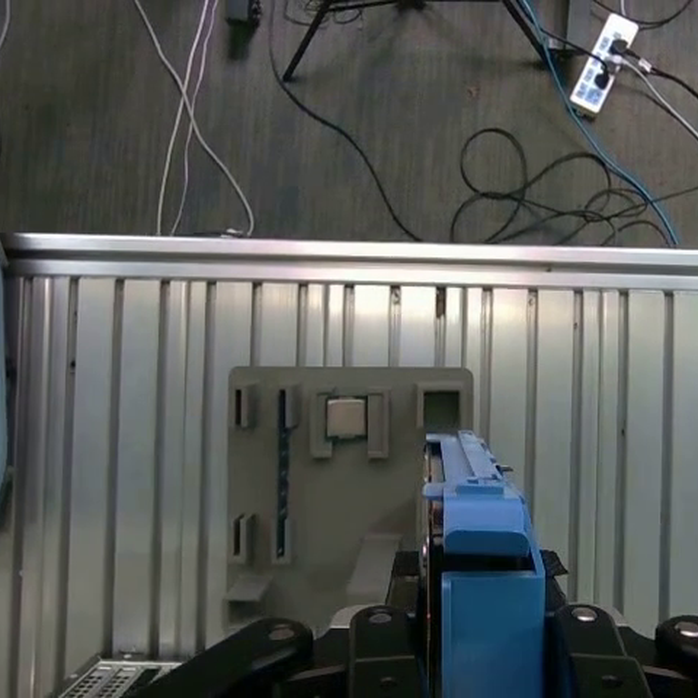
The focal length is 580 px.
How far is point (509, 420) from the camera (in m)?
0.50
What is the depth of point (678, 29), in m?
1.37
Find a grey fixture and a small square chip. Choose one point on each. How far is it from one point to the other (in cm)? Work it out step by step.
Grey fixture: at (265, 495), depth ≈ 48.5 cm
Small square chip: at (348, 416), depth ≈ 48.1 cm
Gap in the image plane ≈ 9.7 cm
Depth gap = 48.5 - 48.1 = 0.4 cm
Straight-line distance = √(gap in the image plane² + depth gap²) = √(9.7² + 0.4²) = 9.7 cm
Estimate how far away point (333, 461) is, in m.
0.49
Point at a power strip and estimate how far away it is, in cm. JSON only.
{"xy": [595, 64], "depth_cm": 134.1}
